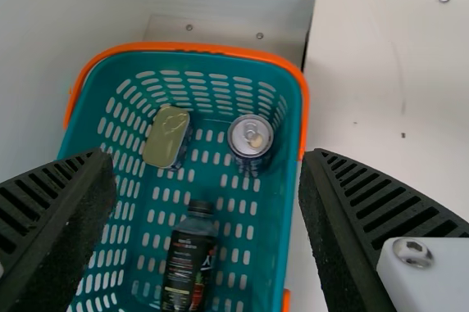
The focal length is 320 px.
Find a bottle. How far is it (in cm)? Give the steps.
Position in the image: (188, 269)
Endpoints: (166, 258), (212, 267)
Size in the image = √((212 - 166)² + (267 - 258)²) = 47 px
Physical size ≈ 6.4 cm
Distance from the camera = focal length · physical size / size in the image = 320 · 6.4 / 47 = 43.6 cm
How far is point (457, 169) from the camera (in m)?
0.366
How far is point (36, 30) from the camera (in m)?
0.392
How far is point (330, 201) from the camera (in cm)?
9.2
